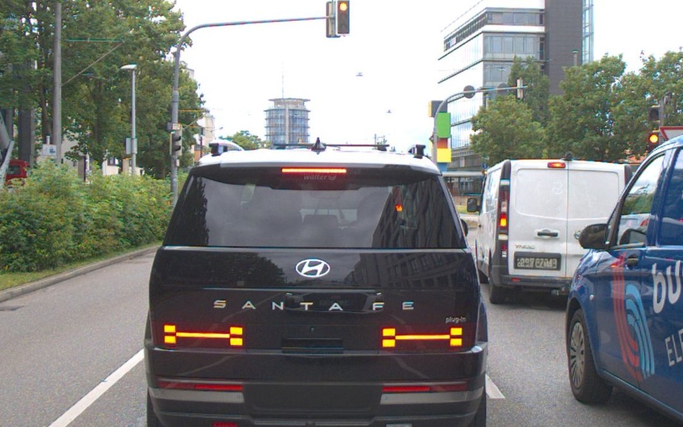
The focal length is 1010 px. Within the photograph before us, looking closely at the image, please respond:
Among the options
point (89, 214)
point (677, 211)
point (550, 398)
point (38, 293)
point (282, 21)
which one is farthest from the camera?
point (282, 21)

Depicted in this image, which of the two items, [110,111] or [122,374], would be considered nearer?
[122,374]

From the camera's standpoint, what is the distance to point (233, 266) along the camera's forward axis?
16.4 feet

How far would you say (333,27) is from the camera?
92.3ft

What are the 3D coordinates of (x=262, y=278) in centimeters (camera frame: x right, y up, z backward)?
(-39, -30, -497)

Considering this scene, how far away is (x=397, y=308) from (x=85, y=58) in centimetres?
3938

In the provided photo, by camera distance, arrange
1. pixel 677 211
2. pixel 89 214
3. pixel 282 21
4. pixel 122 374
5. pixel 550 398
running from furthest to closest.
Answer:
pixel 282 21, pixel 89 214, pixel 122 374, pixel 550 398, pixel 677 211

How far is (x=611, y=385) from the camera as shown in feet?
23.4

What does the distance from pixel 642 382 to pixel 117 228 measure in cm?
1717

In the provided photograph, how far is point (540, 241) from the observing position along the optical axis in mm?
13331

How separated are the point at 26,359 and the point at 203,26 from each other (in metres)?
20.2

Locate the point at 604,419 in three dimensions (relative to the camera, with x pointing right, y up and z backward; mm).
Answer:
(1790, -1337, -6929)

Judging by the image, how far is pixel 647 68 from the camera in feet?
195

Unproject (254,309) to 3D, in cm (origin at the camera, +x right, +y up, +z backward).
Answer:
(-42, -44, -492)

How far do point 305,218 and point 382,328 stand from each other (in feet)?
6.78

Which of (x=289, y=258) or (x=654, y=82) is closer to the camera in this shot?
(x=289, y=258)

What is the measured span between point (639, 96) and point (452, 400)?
197 feet

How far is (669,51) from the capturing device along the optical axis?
195 feet

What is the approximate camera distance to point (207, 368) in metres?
4.89

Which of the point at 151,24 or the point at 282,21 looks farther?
the point at 151,24

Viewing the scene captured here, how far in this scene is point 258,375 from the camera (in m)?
4.94

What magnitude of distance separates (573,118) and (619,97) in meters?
3.09

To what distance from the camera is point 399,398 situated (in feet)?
16.0
